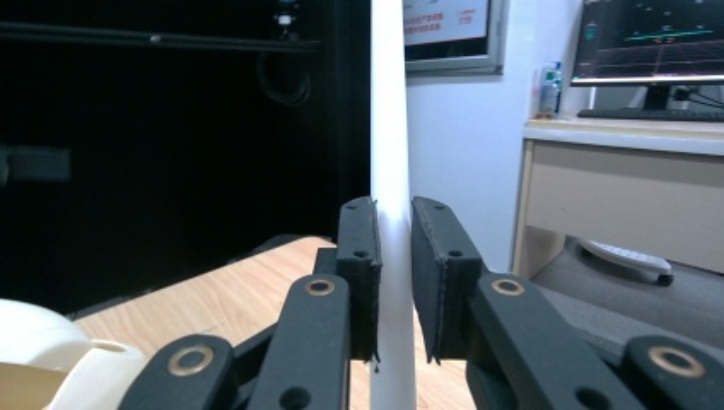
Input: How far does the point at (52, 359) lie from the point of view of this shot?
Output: 15.8 cm.
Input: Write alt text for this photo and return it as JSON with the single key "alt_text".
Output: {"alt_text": "Black robot gripper holding a tall white object over a wooden table, with a desk and monitor in the background"}
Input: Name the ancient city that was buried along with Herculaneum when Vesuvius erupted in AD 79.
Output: Pompeii
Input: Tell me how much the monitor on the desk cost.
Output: The photo gives no way to tell what the monitor cost.
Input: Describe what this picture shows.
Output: A black two-fingered gripper is closed around an upright white pole-like object above a light wooden surface, with a dark area on the left and a desk holding a monitor on the right.
